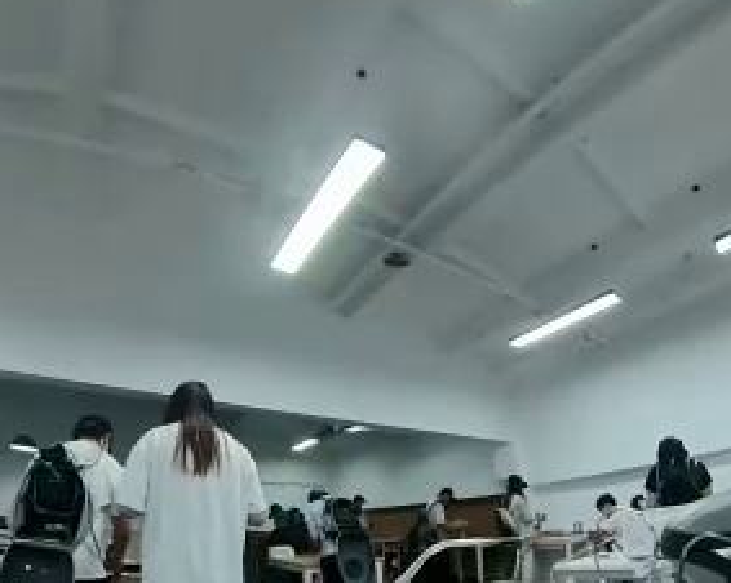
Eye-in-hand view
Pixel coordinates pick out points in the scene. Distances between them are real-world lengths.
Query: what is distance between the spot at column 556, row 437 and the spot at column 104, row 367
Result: 5.18 m
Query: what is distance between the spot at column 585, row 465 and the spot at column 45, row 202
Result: 6.36 m
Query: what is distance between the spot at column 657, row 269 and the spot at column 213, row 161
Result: 4.40 m
